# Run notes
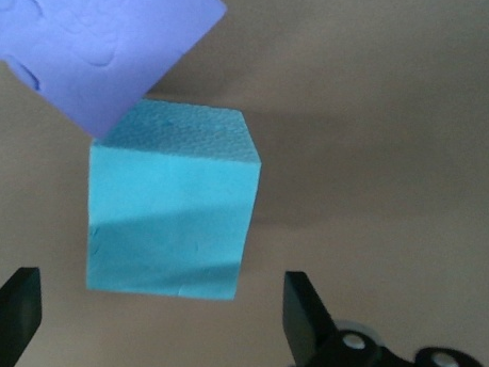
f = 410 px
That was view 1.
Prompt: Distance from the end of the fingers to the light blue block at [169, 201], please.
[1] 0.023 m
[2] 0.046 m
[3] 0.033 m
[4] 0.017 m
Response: 2

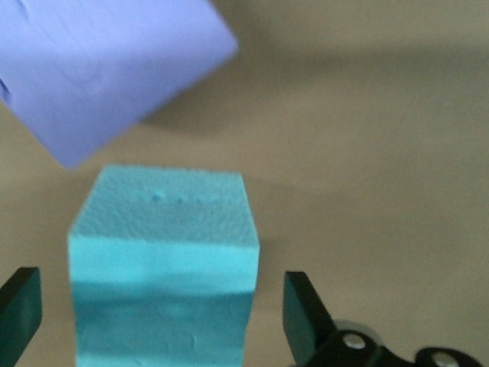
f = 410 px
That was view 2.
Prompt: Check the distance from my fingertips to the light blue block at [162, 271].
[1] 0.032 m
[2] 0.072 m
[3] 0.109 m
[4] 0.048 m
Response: 4

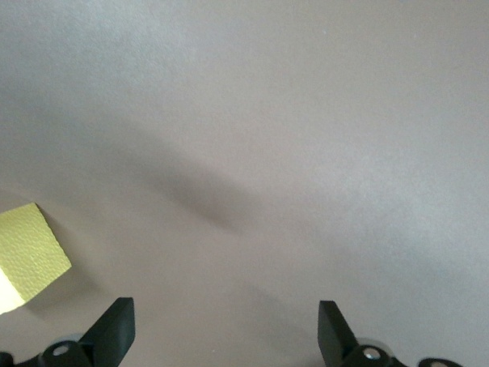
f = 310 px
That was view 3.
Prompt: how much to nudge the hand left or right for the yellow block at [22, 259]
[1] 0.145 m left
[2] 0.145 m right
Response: 1

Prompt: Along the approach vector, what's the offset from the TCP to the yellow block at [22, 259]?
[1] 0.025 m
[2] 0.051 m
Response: 2

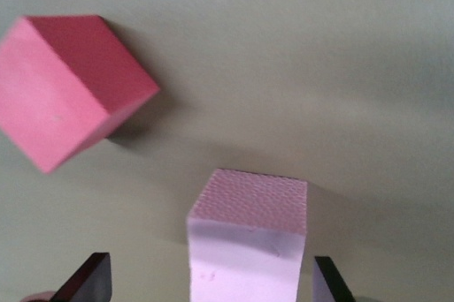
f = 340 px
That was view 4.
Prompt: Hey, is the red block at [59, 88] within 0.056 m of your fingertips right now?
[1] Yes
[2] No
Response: 2

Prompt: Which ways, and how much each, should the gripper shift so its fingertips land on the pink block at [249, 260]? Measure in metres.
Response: 0.018 m right, then 0.001 m up, then 0.014 m forward

